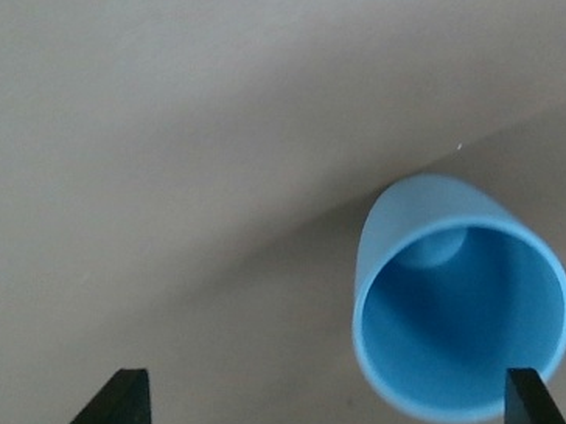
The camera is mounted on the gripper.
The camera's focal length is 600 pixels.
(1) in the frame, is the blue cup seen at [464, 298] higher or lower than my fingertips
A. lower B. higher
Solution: B
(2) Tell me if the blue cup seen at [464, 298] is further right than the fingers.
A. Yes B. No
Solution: A
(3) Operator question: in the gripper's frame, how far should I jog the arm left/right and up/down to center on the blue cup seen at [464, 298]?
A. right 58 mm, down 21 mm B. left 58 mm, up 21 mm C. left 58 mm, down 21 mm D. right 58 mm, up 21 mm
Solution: A
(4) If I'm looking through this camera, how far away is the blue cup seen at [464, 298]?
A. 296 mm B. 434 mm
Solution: A
